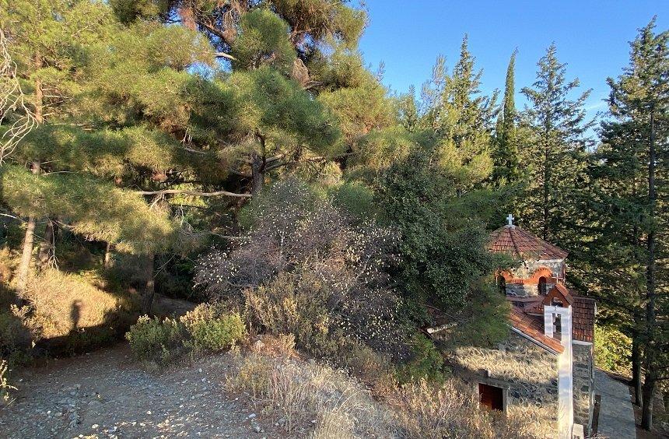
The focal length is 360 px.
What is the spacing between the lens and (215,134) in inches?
332

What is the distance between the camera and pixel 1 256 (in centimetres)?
1134

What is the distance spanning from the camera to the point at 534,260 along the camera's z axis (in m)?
10.2

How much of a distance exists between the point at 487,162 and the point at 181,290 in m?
14.0

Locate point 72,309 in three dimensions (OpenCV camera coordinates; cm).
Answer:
(-677, 232, 933)

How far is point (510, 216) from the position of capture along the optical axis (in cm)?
1113

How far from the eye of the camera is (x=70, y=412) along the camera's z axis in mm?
5023

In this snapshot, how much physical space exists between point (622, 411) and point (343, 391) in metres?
13.6

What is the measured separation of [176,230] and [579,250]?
1623 centimetres

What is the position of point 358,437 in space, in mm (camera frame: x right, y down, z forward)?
(259, 2380, 3934)

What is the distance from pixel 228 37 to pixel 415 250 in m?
7.90

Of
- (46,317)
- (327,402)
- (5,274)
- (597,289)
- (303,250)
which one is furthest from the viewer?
(597,289)

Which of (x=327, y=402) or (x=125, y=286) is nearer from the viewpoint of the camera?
(x=327, y=402)

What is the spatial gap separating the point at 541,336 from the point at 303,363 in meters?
5.55

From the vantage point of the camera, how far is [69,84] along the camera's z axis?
8102 mm

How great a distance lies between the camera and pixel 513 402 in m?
8.16

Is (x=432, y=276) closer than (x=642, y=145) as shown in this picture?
Yes

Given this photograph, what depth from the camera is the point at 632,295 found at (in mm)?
13414

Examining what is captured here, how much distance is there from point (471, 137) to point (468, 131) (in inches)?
20.6

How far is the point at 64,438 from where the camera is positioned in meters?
4.14

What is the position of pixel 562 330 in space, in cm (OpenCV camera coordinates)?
(498, 243, 790)

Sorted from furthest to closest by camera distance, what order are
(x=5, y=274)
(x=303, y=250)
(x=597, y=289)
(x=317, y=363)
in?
(x=597, y=289)
(x=5, y=274)
(x=303, y=250)
(x=317, y=363)

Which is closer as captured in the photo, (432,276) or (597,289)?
(432,276)
